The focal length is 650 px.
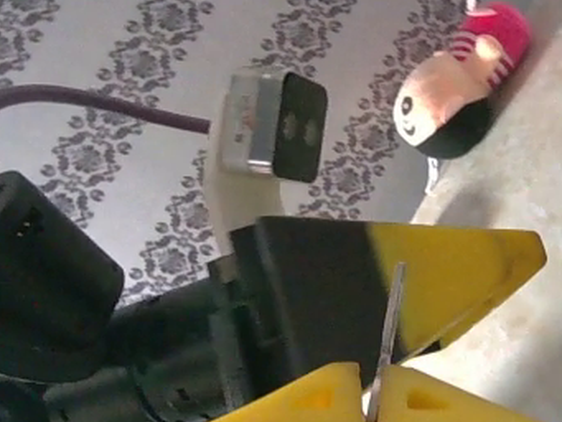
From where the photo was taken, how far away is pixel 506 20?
2.052 ft

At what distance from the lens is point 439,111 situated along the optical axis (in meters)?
0.62

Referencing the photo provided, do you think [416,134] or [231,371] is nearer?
[231,371]

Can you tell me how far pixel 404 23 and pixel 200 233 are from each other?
34.4 cm

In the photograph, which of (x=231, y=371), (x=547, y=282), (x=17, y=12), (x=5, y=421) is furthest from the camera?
(x=17, y=12)

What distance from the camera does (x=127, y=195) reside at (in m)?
0.74

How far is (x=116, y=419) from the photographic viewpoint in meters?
0.27

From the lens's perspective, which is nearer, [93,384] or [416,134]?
[93,384]

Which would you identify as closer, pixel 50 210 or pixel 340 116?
pixel 50 210

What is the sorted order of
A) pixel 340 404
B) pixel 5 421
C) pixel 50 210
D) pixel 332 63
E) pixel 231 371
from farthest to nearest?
pixel 332 63, pixel 5 421, pixel 50 210, pixel 231 371, pixel 340 404

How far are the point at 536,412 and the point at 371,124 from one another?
0.44 metres

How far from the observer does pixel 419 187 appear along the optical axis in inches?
31.03

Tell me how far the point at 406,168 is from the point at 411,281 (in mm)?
628

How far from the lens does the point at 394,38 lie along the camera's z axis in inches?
29.69

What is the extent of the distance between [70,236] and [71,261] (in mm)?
11

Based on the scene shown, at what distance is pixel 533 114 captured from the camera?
1.904 feet

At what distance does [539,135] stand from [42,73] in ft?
1.67

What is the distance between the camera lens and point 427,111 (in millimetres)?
622

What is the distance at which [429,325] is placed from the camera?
0.554 feet

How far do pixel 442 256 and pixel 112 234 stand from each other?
61.8cm

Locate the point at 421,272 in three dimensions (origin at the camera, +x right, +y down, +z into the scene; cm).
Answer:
(3.7, 1.6, 17.1)

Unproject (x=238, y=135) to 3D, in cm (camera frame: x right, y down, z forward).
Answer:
(-1.6, -2.8, 24.5)

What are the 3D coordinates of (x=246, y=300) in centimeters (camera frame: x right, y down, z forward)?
(-1.0, 2.7, 20.3)
